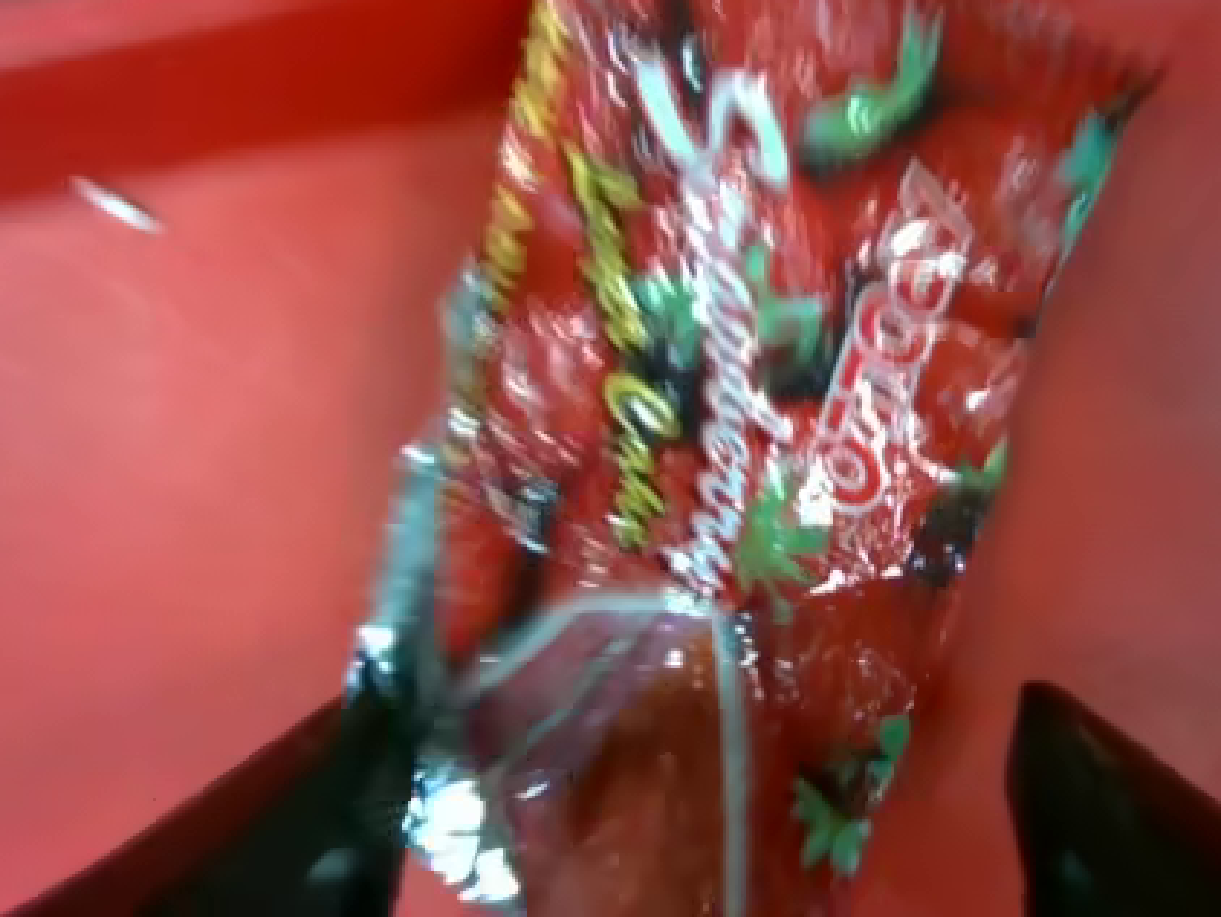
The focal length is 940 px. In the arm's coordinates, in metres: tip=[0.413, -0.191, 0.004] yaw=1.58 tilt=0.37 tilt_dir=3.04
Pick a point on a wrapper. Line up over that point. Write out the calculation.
Wrapper: at (742, 371)
Spot straight below the gripper: (705, 716)
Offset right in the picture ≈ 0.003 m
Offset up in the picture ≈ 0.037 m
Picture right, in the arm's axes = (cos(yaw), sin(yaw)) = (cos(1.58), sin(1.58)) = (-0.009, 1.000)
Picture up, in the arm's axes = (-sin(yaw), cos(yaw)) = (-1.000, -0.009)
Move = offset right · picture right + offset up · picture up = 0.003 · (-0.009, 1.000) + 0.037 · (-1.000, -0.009) = (-0.037, 0.003) m
Goal = tip + move = (0.413, -0.191) + (-0.037, 0.003) = (0.376, -0.188) m
Distance to move = √((-0.037)² + 0.003²) = 0.037 m
Already lined up (within 0.02 m)? 0.037 ≥ 0.02, so no
